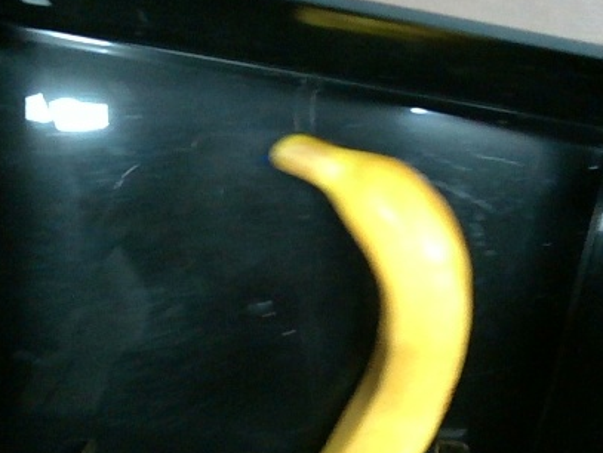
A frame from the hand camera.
### Find the real distance, not the image one, between the banana at (405, 341) and the surface at (337, 148). In m, please.
0.085 m

### Report the depth value at the surface at (590, 358). In m, please.
0.257 m

### Report the depth value at the surface at (27, 364). In m, please.
0.269 m

### Quick one: depth of the surface at (582, 435), in m?
0.253 m

### Work out how far the box floor at (122, 311) is from the camera's viewpoint. In m, please.
0.267 m

### How far does the camera sit from the banana at (405, 341), in m?
0.233 m

### the depth at the surface at (21, 89), in m?
0.252 m

